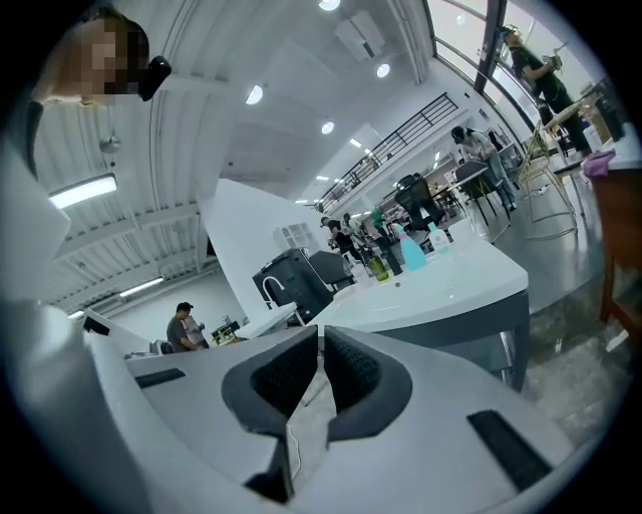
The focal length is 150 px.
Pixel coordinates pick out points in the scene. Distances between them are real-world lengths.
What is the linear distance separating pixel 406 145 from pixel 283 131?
4.464 m

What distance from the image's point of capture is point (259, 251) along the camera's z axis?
2.860 m

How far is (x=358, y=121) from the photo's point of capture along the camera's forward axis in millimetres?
4838

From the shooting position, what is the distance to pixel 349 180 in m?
6.266

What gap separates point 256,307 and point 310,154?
6829 mm

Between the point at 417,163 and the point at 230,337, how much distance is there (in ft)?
24.120

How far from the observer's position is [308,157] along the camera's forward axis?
629.7 centimetres

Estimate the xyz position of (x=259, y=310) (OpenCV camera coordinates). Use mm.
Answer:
(-784, 728, 1764)

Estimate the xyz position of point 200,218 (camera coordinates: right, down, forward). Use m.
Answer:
(-2.024, -0.579, 2.098)

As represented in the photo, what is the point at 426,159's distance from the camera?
452.8 cm

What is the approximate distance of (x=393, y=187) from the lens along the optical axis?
18.618ft

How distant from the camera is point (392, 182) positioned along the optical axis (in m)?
5.484

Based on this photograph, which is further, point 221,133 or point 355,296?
point 221,133

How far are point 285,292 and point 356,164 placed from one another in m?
6.245

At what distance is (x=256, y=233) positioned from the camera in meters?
3.018

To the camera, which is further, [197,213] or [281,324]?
[197,213]

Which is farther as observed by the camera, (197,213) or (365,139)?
(365,139)

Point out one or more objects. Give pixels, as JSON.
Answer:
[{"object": "person", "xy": [179, 326]}]
